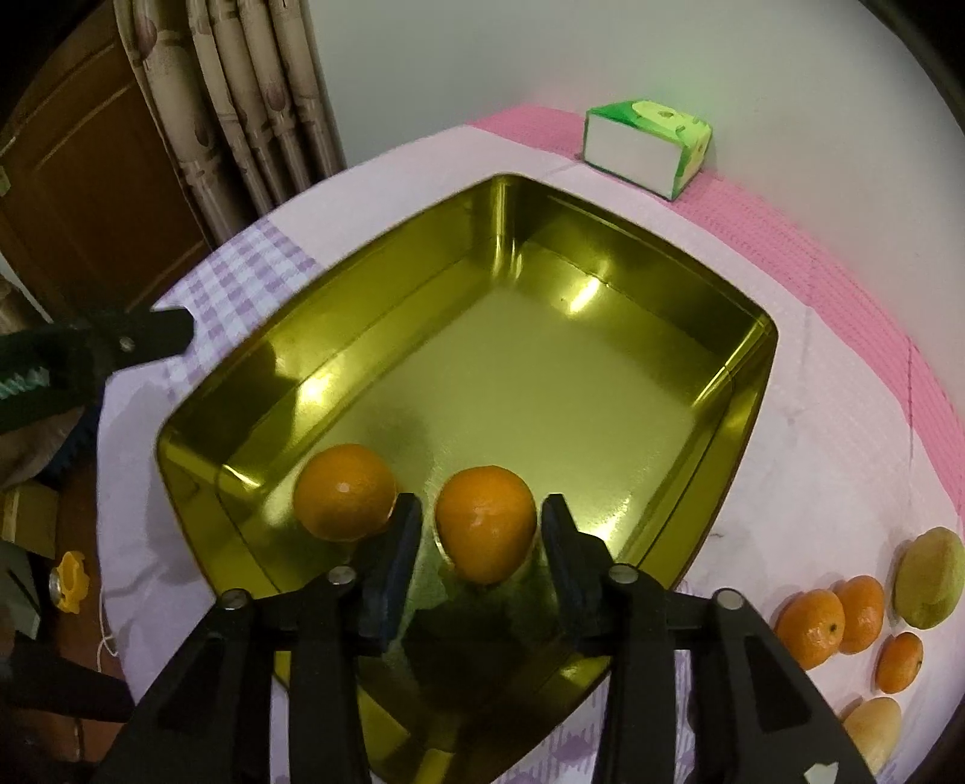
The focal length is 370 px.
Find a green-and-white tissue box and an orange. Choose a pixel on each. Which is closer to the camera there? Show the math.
Green-and-white tissue box: at (649, 145), depth ≈ 23.4 cm
Orange: at (486, 522), depth ≈ 10.4 cm
Comparison: 10.4 < 23.4
Closer to the camera: orange
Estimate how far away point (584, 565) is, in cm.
8.4
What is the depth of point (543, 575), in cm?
13.6
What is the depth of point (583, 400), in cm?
17.1
